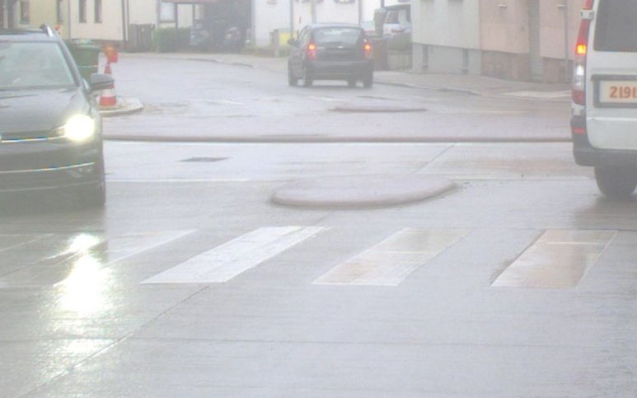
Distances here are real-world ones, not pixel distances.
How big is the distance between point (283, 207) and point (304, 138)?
26.2ft

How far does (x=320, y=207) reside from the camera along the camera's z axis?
71.7 feet

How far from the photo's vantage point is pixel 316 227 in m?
20.3

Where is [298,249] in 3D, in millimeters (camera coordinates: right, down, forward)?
(-126, 322, 18337)

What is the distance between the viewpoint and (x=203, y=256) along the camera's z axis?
17.9 meters

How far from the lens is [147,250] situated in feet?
61.0

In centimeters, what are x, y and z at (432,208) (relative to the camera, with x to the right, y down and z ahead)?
(89, 7, 2202)

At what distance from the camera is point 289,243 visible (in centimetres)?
1887

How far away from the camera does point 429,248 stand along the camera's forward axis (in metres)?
18.3

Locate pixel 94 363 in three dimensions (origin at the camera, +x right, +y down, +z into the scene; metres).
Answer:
(-1.01, 0.74, 12.88)

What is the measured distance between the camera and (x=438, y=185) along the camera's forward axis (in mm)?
23274

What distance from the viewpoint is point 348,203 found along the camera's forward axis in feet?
71.6

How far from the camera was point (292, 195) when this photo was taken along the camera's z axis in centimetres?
2328
